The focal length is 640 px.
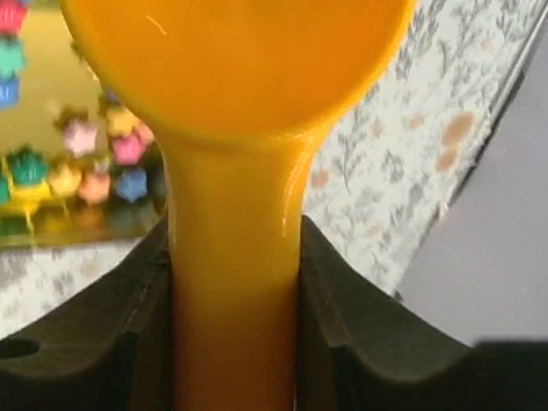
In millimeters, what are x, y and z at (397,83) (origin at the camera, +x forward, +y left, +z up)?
(549, -105, 105)

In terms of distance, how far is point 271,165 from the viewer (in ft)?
0.331

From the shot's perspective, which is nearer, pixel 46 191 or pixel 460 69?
pixel 46 191

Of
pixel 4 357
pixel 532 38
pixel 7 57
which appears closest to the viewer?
pixel 4 357

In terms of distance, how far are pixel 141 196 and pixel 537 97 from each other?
1.409ft

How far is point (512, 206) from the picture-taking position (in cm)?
70.3

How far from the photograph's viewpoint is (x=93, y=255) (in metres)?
0.497

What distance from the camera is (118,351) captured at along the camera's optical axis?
0.243 feet

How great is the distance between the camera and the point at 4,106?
1.205 ft

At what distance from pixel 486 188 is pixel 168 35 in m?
0.675

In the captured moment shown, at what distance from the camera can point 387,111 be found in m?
0.566

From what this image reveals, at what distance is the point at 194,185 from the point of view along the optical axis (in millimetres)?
101

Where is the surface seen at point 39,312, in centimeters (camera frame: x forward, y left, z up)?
(51.0, 18.7, -8.5)

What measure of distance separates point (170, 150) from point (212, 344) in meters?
0.033

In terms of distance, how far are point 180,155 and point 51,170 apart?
333mm

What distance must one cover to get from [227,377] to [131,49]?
0.056m

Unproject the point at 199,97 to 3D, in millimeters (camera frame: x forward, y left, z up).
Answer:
(99, 12, 17)

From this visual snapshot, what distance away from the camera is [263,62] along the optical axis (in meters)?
0.102

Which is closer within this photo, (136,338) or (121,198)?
(136,338)

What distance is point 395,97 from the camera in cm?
55.9

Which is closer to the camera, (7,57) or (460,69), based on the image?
(7,57)

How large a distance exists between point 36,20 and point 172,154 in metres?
0.283

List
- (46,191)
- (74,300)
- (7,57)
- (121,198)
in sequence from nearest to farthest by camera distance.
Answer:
1. (74,300)
2. (7,57)
3. (46,191)
4. (121,198)
